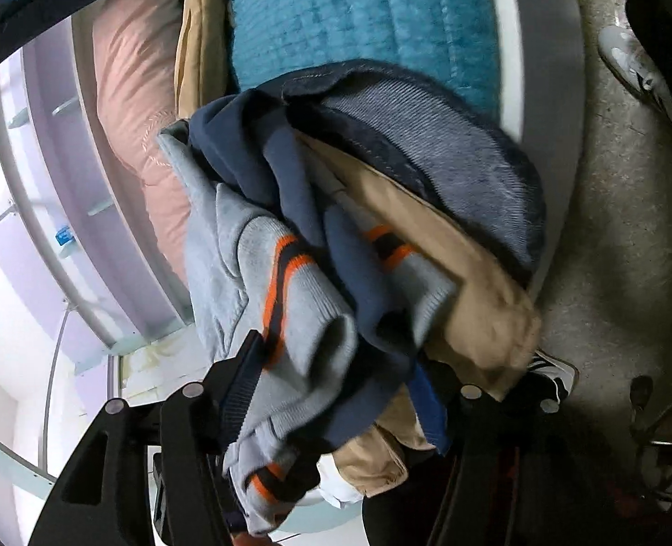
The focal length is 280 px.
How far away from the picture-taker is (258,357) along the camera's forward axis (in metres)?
0.108

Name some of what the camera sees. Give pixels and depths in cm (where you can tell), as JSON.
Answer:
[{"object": "dark blue ribbed garment", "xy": [443, 150]}, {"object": "shoe", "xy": [631, 59]}, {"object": "sweatshirt", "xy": [236, 251], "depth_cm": 12.7}, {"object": "speckled floor", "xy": [604, 242]}]

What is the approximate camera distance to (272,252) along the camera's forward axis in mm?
112

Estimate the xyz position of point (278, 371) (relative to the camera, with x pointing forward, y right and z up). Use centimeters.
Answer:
(11.0, -2.3, -4.1)

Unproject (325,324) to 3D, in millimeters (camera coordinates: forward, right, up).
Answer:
(97, -3, -18)

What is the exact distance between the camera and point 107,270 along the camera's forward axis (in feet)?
3.256

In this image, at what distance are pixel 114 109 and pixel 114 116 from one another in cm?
1.8

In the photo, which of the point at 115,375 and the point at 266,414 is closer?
the point at 266,414

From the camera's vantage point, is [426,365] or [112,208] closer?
[426,365]

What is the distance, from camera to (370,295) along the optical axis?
0.094 m

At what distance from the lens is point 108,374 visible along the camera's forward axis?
103.4 cm

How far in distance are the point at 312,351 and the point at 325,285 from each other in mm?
25

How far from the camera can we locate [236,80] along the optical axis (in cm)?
22.9

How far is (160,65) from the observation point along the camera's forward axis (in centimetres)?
36.3

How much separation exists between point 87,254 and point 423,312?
54.68 inches

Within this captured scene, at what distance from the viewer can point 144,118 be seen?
1.374 feet

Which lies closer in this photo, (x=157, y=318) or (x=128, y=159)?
(x=128, y=159)

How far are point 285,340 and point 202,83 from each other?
261 millimetres
